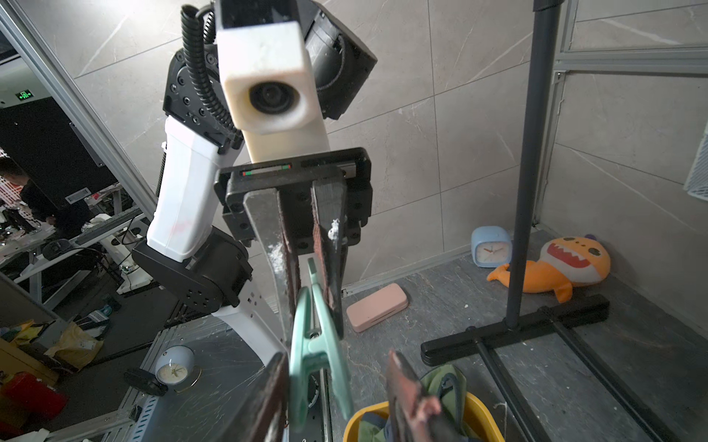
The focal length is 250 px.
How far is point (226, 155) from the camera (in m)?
0.246
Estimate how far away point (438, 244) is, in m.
0.820
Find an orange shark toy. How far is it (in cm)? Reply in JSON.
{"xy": [571, 264], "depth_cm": 54.2}
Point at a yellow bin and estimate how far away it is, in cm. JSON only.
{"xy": [478, 418], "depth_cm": 40.2}
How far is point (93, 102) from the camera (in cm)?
50.2
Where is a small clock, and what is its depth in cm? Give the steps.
Location: (490, 237)
Endpoints: (491, 226), (491, 267)
Apparent size = 267 - 226 = 41 px
True size ≈ 10.4 cm
Distance from the camera = focal length * true size / apparent size = 250 * 10.4 / 41 = 63.4 cm
